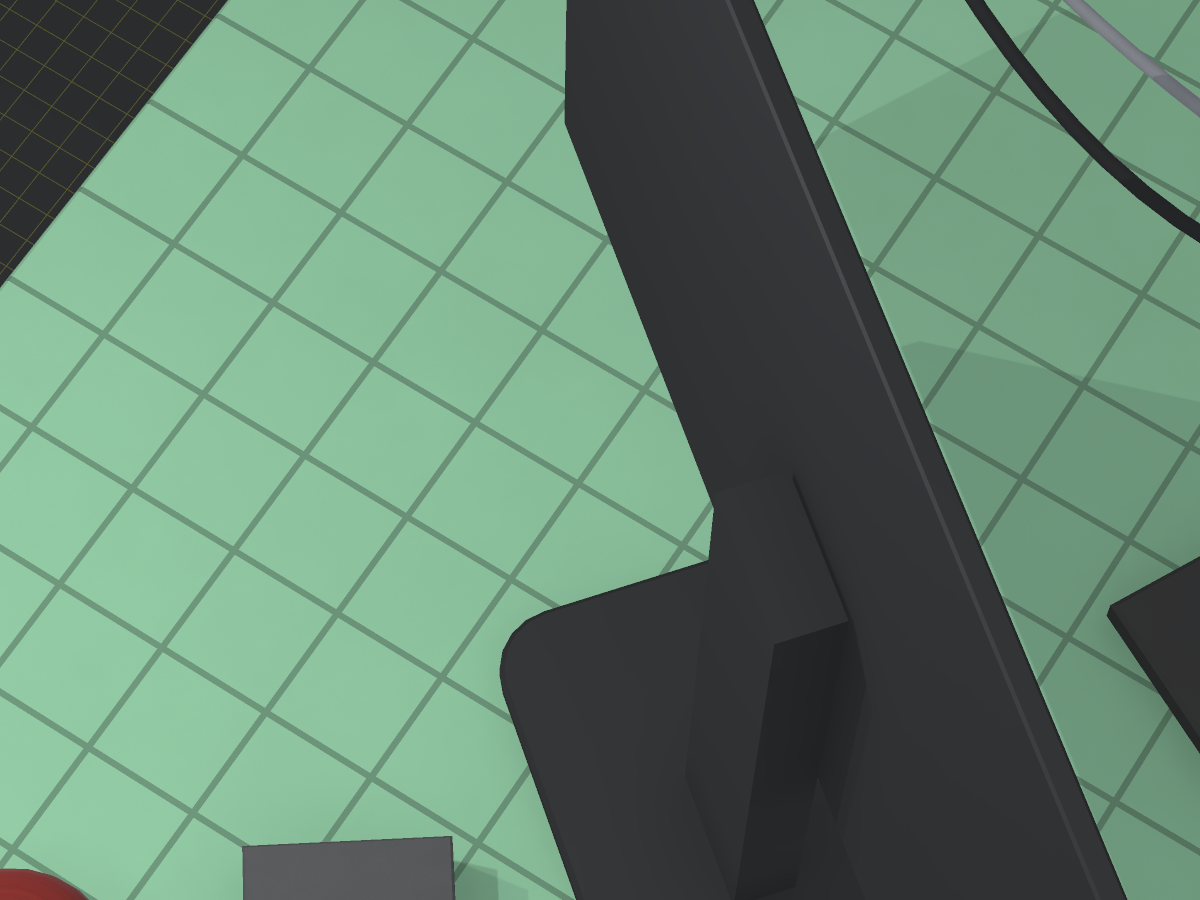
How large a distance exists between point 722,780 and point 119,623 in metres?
0.27

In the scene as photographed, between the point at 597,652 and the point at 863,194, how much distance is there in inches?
9.25

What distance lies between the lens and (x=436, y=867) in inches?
57.69

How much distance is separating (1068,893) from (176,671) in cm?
54.6

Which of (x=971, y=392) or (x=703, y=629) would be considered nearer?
(x=703, y=629)

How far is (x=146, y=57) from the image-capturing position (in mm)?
2467

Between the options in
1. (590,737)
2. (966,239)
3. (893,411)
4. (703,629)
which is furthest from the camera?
(966,239)

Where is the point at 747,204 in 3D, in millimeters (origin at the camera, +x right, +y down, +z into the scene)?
(45, -75, 1207)

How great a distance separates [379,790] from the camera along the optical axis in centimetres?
150.9

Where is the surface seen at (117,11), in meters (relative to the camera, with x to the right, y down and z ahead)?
(-0.305, -0.277, 2.480)

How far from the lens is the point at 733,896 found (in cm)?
147.3

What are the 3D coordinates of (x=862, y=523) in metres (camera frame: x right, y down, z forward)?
(0.079, 0.022, 1.183)

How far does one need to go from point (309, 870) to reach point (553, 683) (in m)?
0.12

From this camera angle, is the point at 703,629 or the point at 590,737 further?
the point at 590,737

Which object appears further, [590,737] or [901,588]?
[590,737]

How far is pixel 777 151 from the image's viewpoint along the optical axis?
1144mm

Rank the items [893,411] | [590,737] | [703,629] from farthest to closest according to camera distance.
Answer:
[590,737] → [703,629] → [893,411]

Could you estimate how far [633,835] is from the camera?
1.49 meters

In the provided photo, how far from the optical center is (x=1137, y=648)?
152.6cm

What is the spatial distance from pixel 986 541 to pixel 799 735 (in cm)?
25.4

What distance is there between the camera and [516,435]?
1.57m

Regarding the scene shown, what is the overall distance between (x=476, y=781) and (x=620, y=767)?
56 mm

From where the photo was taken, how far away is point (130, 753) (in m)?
1.51
